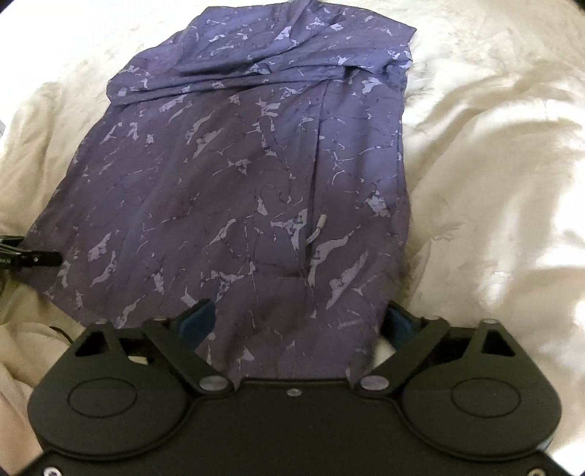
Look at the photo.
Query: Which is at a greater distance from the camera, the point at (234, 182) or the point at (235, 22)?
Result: The point at (235, 22) is more distant.
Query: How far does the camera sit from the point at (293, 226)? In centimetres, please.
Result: Close to 17.9 cm.
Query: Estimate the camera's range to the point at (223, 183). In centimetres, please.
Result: About 20.8 cm.
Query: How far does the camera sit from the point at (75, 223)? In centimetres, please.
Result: It's 23.0 cm away.
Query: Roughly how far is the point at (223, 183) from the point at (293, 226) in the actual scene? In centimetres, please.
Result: 7.3 cm or so.
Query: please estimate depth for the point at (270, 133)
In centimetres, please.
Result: That's 21.9 cm.
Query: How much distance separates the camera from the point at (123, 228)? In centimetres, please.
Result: Somewhere near 21.9 cm.
